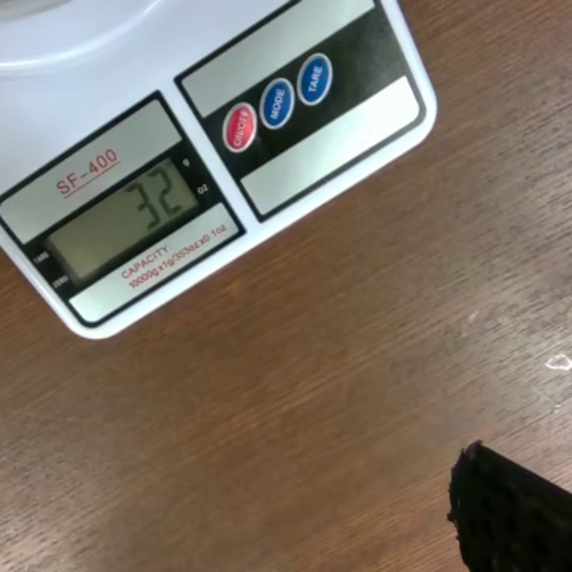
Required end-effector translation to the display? Left 2.2 centimetres, up 2.1 centimetres, forward 10.1 centimetres.
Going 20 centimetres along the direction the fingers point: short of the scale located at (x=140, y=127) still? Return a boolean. False
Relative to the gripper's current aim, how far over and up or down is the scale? Left 2.5 centimetres, up 4.5 centimetres.
